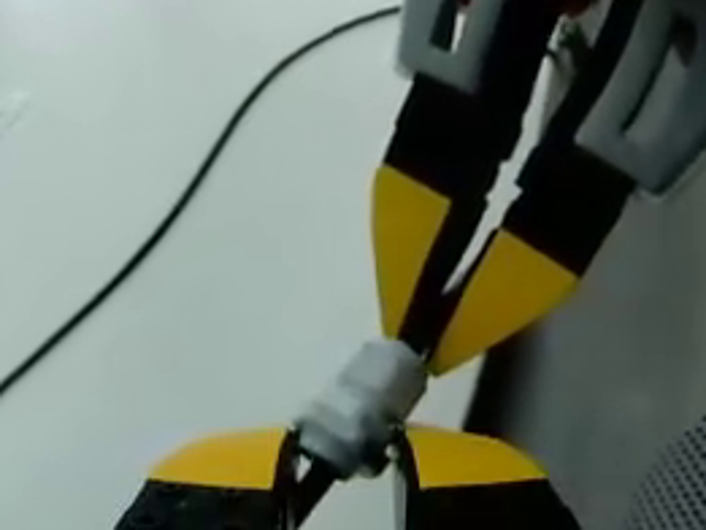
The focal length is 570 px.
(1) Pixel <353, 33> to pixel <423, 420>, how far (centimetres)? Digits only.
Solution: 36.8
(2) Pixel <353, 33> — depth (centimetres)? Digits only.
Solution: 50.9
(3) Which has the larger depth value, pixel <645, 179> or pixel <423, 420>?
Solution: pixel <423, 420>
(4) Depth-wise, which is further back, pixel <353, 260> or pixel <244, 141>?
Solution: pixel <244, 141>
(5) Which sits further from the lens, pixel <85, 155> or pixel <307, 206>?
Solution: pixel <85, 155>
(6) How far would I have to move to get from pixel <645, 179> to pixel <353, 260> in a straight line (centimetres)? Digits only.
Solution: 27.6
